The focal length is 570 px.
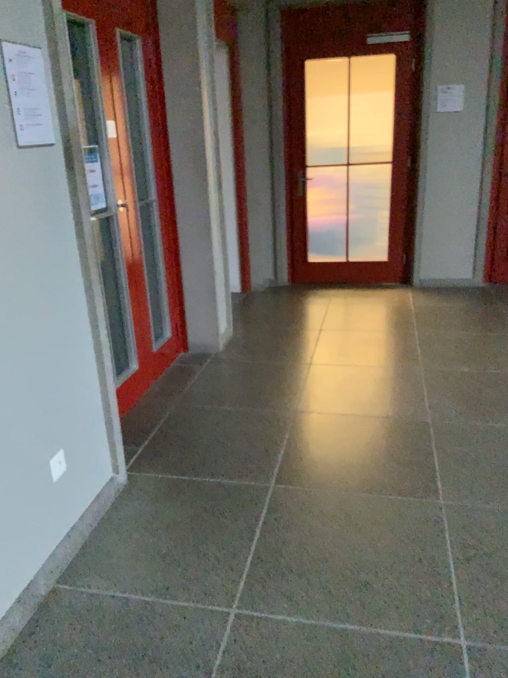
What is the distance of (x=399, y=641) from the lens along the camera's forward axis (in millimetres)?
1650

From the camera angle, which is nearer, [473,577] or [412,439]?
[473,577]

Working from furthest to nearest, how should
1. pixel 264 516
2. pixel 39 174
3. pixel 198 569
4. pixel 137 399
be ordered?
pixel 137 399, pixel 264 516, pixel 198 569, pixel 39 174

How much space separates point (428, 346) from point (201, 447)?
6.12 feet

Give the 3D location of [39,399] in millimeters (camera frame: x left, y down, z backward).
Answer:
(706, 226, -1875)

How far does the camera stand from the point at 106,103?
9.20 feet

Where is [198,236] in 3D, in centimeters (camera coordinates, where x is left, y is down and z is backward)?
(36, -63, -371)

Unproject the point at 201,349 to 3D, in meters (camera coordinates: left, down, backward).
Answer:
(0.36, 0.13, -3.93)

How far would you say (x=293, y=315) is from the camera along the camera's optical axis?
4648mm

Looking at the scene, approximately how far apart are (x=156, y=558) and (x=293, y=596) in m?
0.51

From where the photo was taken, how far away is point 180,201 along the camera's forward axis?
3582 millimetres

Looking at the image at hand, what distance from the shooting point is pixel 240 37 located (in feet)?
16.3

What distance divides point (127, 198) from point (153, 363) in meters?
0.99

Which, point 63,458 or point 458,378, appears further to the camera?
point 458,378

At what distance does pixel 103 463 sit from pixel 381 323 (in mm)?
2636

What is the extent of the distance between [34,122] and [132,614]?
159 centimetres

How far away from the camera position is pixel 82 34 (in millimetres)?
2559

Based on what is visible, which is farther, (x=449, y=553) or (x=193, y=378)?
(x=193, y=378)

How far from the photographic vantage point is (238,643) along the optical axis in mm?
1660

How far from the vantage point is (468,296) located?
489cm

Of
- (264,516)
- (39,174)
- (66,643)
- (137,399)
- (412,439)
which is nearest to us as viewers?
(66,643)

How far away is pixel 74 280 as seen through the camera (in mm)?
2090

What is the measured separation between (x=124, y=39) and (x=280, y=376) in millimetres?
2055
